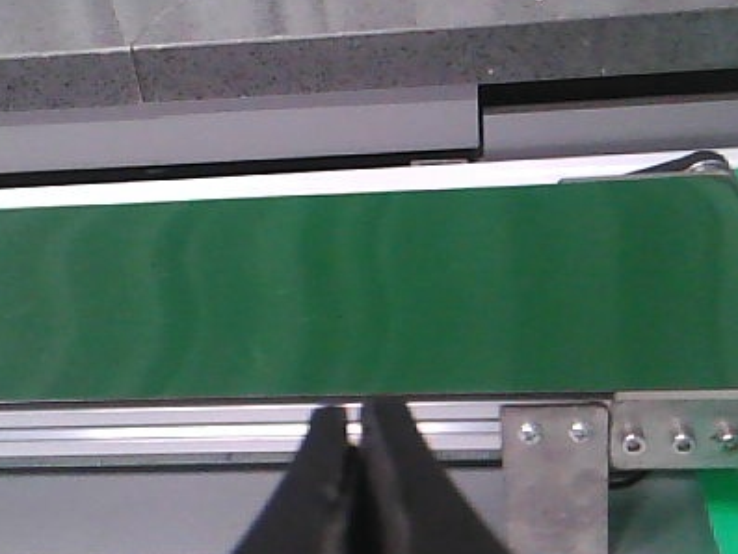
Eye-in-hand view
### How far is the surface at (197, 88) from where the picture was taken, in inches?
23.5

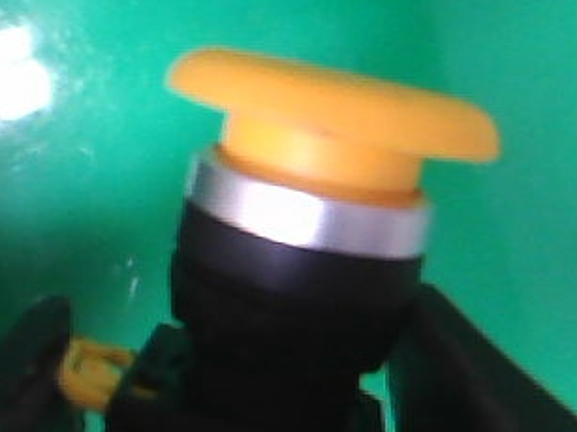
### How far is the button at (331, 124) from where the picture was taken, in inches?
3.7

